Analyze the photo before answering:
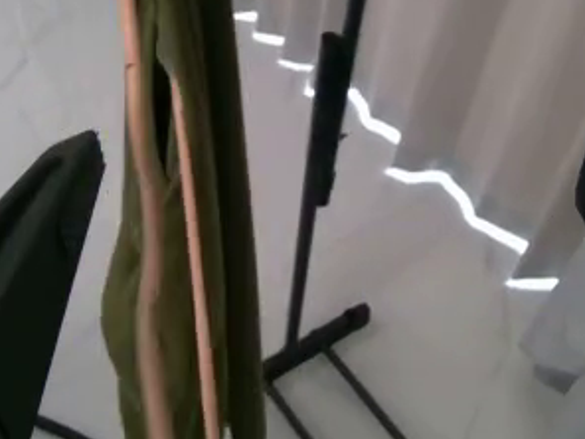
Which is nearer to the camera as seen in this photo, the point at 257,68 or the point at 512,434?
the point at 512,434

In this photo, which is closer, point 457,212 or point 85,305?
point 85,305

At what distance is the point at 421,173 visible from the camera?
1.644 meters

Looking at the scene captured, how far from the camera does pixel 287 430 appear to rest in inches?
46.75

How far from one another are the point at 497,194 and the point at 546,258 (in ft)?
0.607

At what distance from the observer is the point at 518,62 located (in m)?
1.332

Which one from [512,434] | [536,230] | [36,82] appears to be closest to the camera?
[512,434]

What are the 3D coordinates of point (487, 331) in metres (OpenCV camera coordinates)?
(0.407, 0.232, 1.352)

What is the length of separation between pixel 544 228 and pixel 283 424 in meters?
0.707

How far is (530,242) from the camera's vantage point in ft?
4.820

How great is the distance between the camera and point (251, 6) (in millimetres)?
1986

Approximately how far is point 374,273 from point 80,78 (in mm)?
1027

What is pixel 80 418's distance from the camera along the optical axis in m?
1.166

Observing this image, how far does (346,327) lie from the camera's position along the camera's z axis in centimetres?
131.3

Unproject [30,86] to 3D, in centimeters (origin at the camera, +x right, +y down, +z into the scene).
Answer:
(-73.6, -37.5, 176.7)

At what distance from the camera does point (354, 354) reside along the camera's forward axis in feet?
4.257

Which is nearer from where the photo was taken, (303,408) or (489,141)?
(303,408)

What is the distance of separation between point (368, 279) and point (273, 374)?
318 millimetres

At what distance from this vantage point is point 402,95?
64.66 inches

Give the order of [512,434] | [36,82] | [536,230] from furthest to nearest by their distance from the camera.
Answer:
[36,82] → [536,230] → [512,434]

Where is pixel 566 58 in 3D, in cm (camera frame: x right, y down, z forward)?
(53.2, -31.3, 121.2)

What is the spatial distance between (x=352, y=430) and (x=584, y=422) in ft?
2.236

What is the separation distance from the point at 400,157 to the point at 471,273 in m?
0.373
